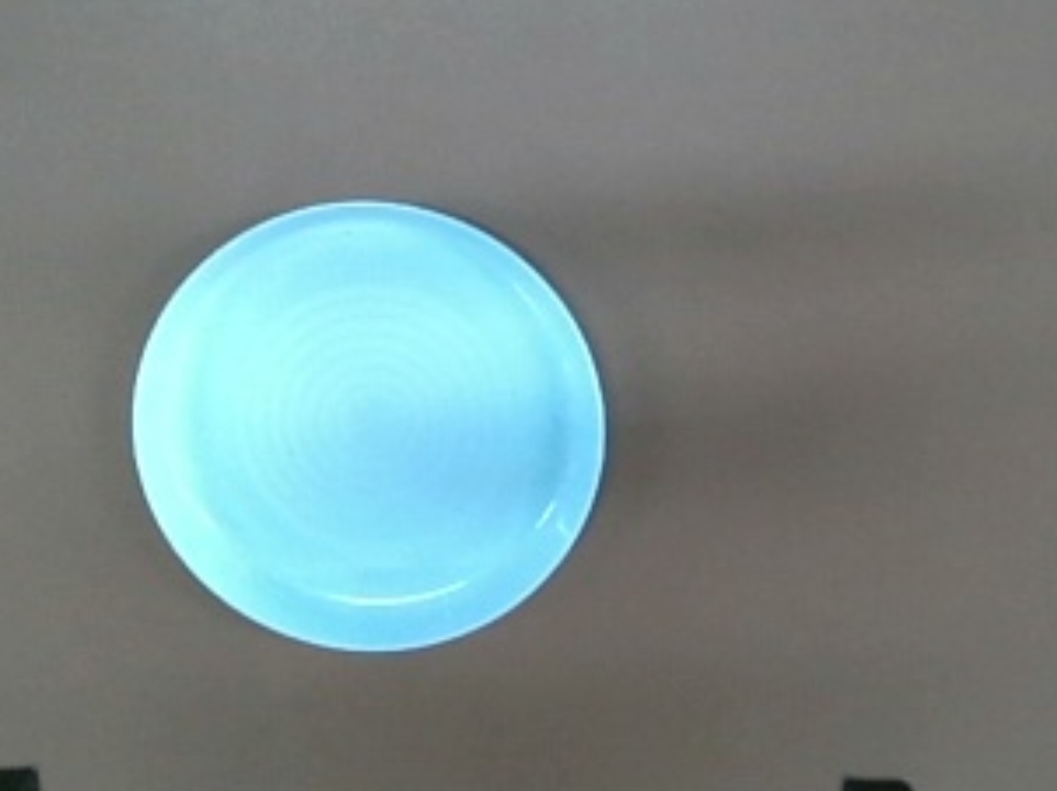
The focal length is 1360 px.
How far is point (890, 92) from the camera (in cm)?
51.8
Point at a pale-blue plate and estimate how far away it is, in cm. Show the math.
Location: (369, 425)
Opposite edges: (131, 427), (603, 427)
Apparent size = 603 − 131 = 472 px
Actual size ≈ 18.7 cm
Distance from the camera = focal length × actual size / apparent size = 1360 × 18.7 / 472 = 53.9 cm
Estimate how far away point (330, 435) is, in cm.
54.2
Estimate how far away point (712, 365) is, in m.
0.541
